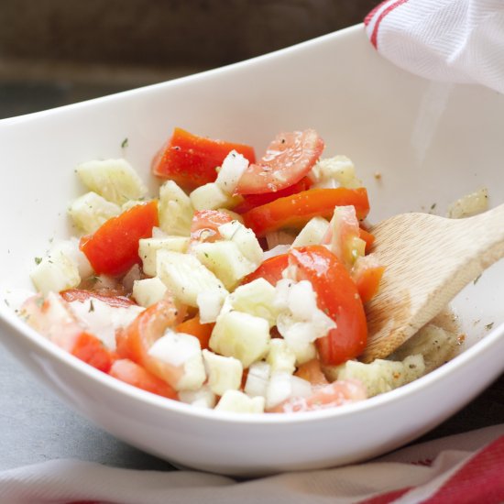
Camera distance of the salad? approximately 484 millimeters
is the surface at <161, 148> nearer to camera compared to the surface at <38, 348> no
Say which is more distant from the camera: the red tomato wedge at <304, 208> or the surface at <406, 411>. the red tomato wedge at <304, 208>
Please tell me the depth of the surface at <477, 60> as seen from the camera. approximately 519 millimeters
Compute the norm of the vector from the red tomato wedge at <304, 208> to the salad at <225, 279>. approximately 49 millimeters
